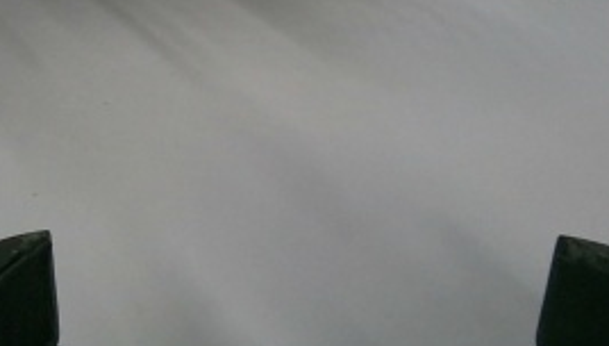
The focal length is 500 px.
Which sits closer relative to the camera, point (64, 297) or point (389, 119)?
point (64, 297)

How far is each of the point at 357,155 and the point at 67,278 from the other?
0.10m

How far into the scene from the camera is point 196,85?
20.1 centimetres

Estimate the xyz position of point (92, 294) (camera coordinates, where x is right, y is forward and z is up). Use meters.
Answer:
(-0.066, 0.144, -0.038)

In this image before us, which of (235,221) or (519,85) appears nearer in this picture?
(235,221)

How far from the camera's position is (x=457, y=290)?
0.14 m

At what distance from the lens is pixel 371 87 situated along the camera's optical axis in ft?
0.64

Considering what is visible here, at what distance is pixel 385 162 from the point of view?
172mm

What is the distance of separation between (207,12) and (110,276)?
135mm

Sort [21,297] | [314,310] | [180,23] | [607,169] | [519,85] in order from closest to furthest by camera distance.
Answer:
[21,297] → [314,310] → [607,169] → [519,85] → [180,23]

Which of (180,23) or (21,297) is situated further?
(180,23)

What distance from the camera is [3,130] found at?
190 millimetres

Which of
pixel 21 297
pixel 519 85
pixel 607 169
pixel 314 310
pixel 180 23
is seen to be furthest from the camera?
pixel 180 23

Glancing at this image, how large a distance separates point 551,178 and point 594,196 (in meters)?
0.01

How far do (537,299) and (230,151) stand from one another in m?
0.11

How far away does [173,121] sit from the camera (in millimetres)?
189

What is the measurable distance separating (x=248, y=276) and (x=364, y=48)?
11.0 centimetres

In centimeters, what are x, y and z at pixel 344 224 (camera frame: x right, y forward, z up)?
(1.2, 15.8, -1.6)

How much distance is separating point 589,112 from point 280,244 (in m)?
0.12

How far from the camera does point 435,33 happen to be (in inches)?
8.39

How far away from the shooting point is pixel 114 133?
186mm

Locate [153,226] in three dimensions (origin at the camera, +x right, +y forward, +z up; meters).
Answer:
(-0.050, 0.159, -0.018)

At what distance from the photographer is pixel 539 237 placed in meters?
0.15
